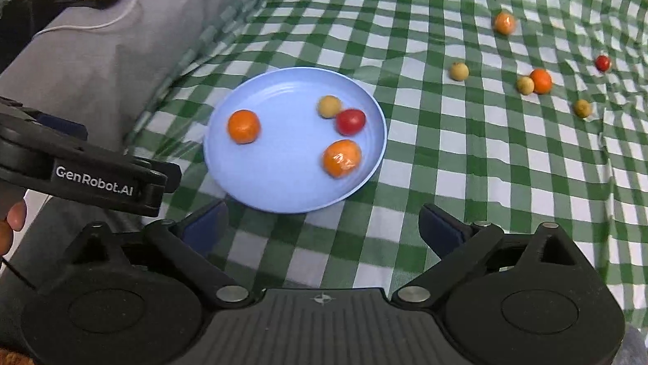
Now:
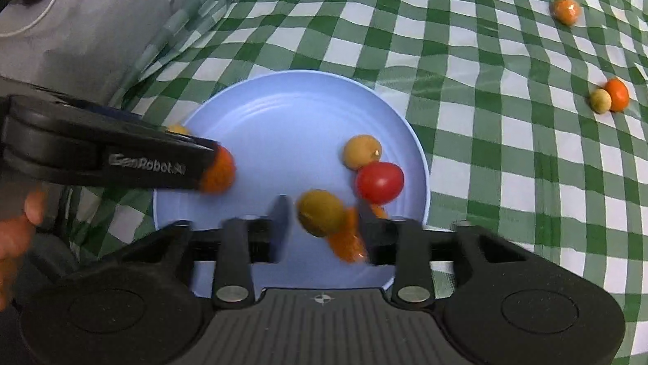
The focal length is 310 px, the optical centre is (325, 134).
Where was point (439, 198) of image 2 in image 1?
[393, 143]
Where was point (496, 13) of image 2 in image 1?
[445, 29]
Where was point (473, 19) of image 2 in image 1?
[426, 33]
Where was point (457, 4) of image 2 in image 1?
[415, 23]
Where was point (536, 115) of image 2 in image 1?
[469, 95]
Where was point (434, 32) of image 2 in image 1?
[396, 44]
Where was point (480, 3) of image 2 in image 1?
[433, 22]
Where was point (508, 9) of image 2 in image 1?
[455, 25]
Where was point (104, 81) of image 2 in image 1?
[156, 72]
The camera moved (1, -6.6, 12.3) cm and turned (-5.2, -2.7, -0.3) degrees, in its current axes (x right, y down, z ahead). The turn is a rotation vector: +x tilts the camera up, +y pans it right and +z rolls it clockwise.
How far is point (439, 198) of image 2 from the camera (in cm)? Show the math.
Match in image 1: (393, 143)
Lens distortion: too large to triangulate
Estimated depth ≈ 21.4 cm
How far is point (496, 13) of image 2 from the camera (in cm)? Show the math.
Match in image 1: (445, 29)
Lens distortion: too large to triangulate
Estimated depth ≈ 32.2 cm
